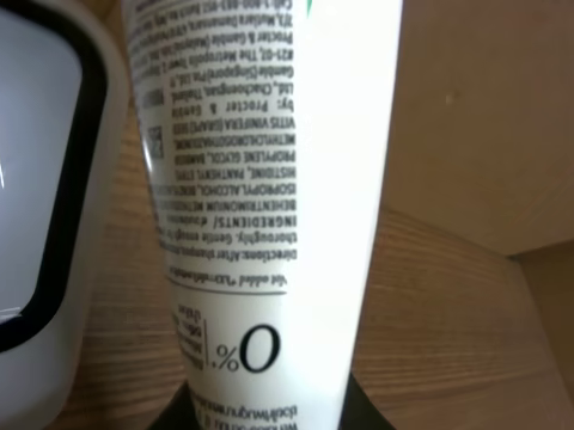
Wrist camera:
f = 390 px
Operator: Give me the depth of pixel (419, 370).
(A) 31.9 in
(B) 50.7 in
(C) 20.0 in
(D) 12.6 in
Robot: D
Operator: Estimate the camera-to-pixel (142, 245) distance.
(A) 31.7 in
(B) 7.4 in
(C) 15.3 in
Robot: B
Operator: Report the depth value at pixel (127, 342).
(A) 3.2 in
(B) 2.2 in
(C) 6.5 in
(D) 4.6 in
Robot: C
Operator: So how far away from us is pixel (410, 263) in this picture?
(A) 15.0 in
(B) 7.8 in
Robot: A
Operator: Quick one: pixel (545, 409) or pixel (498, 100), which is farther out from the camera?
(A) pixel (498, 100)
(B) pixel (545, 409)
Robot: B
